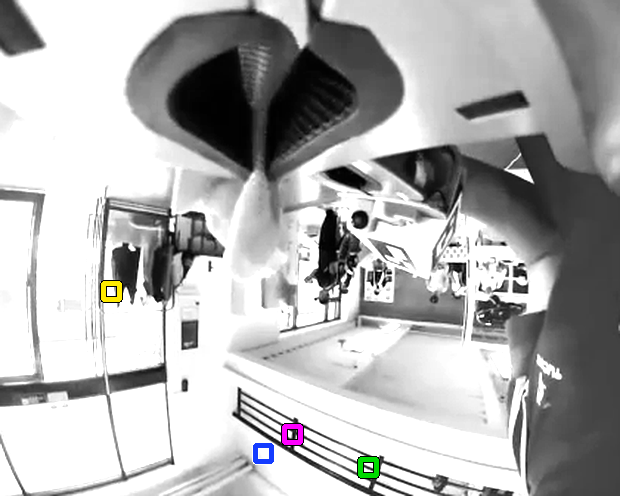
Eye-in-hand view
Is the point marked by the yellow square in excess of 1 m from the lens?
yep
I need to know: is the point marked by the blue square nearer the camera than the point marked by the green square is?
nope
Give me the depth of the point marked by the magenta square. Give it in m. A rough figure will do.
2.5 m
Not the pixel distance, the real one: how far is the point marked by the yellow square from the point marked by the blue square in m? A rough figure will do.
3.7 m
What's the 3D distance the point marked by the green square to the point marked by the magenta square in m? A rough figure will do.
1.2 m
